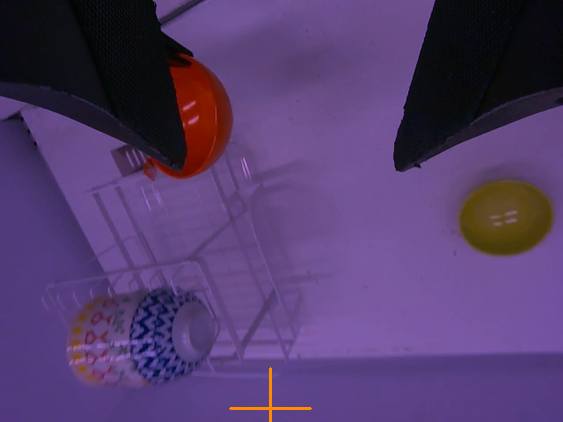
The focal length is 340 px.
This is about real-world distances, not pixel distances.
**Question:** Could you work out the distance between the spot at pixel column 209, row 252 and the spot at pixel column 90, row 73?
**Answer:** around 67.1 cm

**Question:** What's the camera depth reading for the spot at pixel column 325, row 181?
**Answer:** around 58.0 cm

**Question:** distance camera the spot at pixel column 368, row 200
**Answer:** around 56.7 cm

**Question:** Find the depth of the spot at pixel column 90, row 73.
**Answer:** around 6.9 cm

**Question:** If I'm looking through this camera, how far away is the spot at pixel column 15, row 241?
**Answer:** around 74.2 cm

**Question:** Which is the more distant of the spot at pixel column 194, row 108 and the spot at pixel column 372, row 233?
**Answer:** the spot at pixel column 372, row 233

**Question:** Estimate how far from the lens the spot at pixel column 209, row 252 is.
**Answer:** around 72.1 cm

